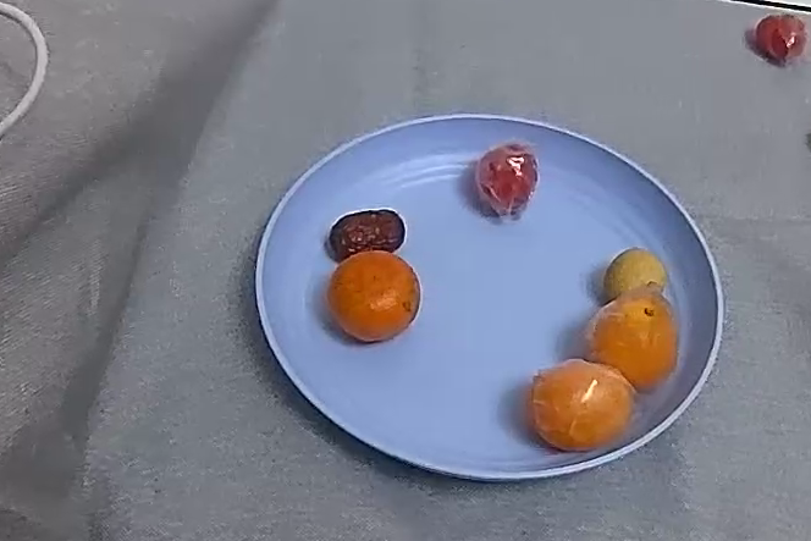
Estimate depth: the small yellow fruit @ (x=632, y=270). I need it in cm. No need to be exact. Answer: 39
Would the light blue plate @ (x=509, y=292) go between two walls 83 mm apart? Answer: No.
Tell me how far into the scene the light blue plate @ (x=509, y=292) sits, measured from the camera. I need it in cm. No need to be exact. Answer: 40
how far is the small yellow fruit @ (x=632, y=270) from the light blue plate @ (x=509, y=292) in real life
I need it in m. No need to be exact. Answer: 0.06
